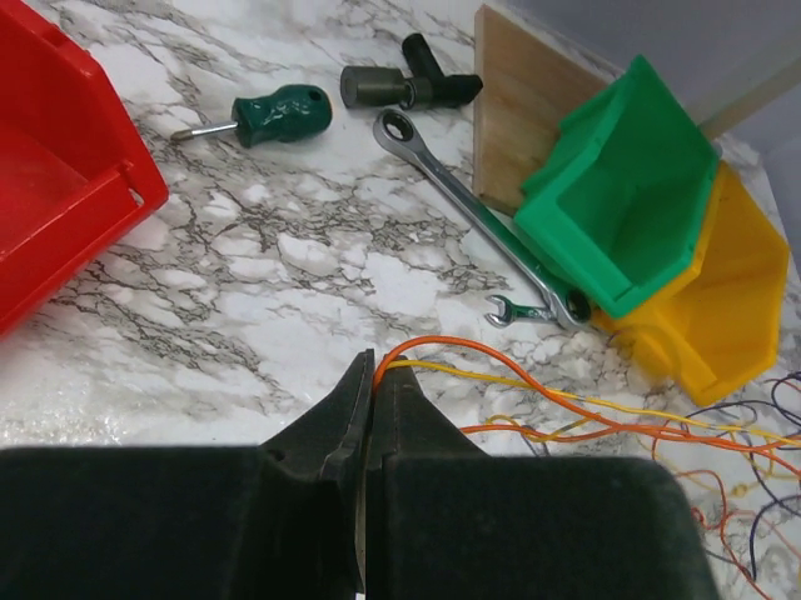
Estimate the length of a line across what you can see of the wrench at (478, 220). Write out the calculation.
Physical size ~ 22.8 cm
Opposite edges: (377, 118), (585, 328)
Size in pixels = sqrt((585 - 377)**2 + (328 - 118)**2) = 296 px
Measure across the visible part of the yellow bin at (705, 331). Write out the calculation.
Physical size ~ 17.6 cm
Opposite edges: (652, 376), (774, 230)
Size in pixels = sqrt((774 - 652)**2 + (376 - 230)**2) = 190 px
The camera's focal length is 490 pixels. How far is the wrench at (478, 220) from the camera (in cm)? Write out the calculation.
Distance from the camera = focal length * physical size / size in pixels = 490 * 22.8 / 296 = 37.7 cm
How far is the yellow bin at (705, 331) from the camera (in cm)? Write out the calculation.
Distance from the camera = focal length * physical size / size in pixels = 490 * 17.6 / 190 = 45.4 cm
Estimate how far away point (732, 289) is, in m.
0.467
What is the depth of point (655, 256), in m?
0.385
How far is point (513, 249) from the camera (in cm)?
38.4
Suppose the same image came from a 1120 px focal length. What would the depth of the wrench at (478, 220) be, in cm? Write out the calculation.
Distance from the camera = focal length * physical size / size in pixels = 1120 * 22.8 / 296 = 86.3 cm
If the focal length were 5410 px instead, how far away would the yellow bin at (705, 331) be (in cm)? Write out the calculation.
Distance from the camera = focal length * physical size / size in pixels = 5410 * 17.6 / 190 = 501.1 cm
